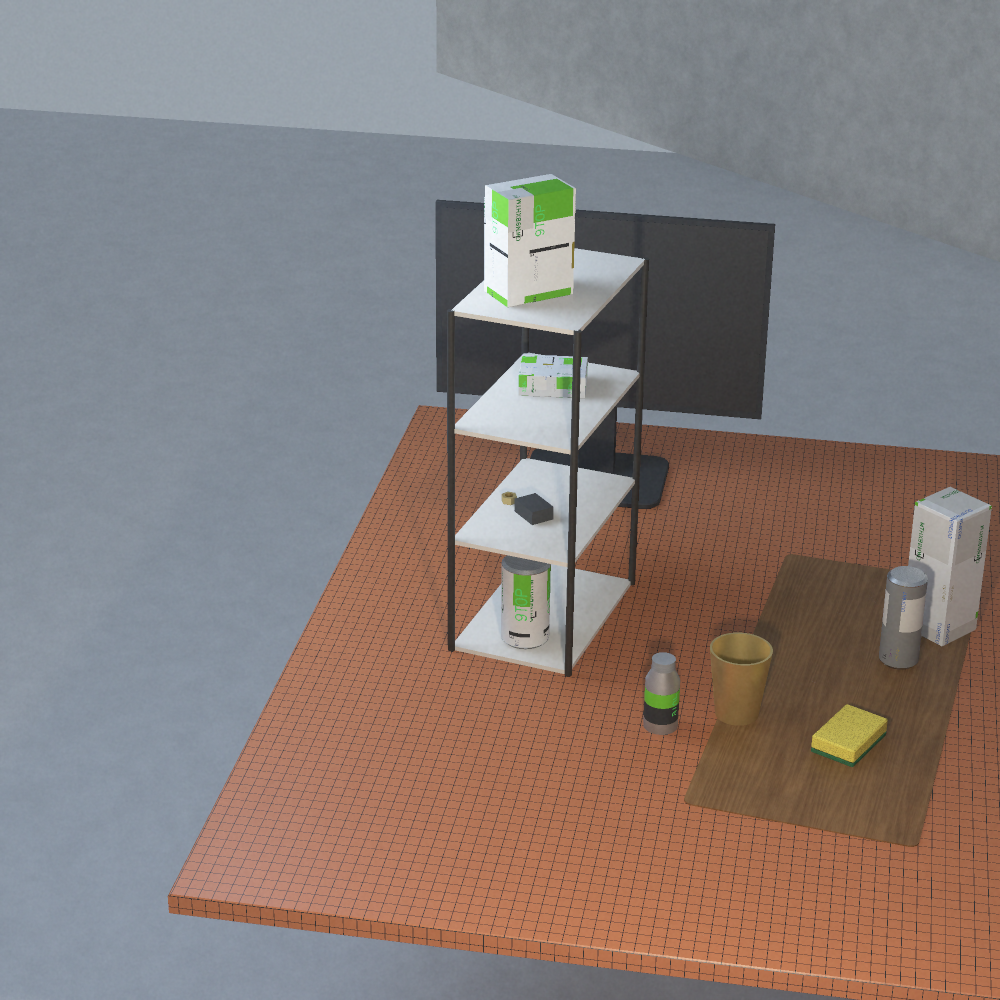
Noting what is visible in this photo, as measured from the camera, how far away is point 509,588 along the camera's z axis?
9.511 feet

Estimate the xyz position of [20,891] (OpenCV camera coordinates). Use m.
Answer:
(-0.828, 0.676, 3.745)

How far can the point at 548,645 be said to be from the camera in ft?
9.67

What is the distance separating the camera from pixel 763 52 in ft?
22.56

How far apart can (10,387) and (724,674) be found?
3271 mm

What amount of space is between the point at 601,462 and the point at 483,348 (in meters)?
0.26

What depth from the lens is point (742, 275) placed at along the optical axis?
10.488 feet

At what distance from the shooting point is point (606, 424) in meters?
3.36

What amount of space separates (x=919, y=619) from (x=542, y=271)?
687 millimetres

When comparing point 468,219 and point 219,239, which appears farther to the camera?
point 219,239

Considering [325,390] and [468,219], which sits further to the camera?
[325,390]

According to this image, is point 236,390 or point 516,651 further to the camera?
point 236,390

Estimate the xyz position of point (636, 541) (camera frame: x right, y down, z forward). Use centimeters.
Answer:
(19.3, 5.9, 307.6)

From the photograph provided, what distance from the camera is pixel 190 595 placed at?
183.08 inches

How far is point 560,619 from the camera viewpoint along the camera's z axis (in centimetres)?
300.8

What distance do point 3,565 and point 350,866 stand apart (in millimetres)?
2436

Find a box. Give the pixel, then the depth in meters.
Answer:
[549, 376], 2.866 meters

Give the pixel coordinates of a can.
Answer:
(525, 602)

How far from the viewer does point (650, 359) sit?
10.777 ft
